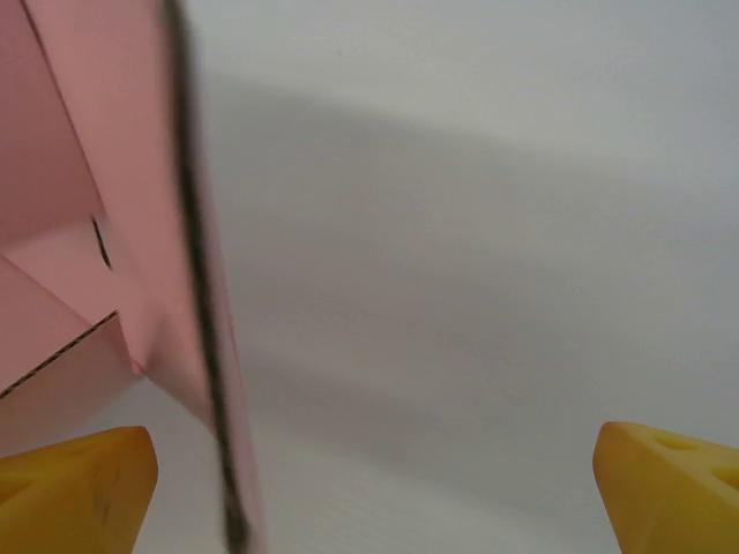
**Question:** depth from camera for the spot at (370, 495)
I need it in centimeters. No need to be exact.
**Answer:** In camera coordinates, the spot at (370, 495) has a depth of 20 cm.

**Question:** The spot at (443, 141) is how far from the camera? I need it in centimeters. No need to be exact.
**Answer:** The spot at (443, 141) has a depth from the camera of 29 cm.

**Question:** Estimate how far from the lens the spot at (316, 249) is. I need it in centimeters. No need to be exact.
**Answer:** The distance between the lens and the spot at (316, 249) is 26 cm.

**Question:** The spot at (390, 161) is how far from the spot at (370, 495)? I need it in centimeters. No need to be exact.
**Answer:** The distance from the spot at (370, 495) to the spot at (390, 161) is 19 cm.

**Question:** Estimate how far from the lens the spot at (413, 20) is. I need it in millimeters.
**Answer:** The camera is separated from the spot at (413, 20) by 349 mm.

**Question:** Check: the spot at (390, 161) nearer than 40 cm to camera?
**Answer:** Yes.

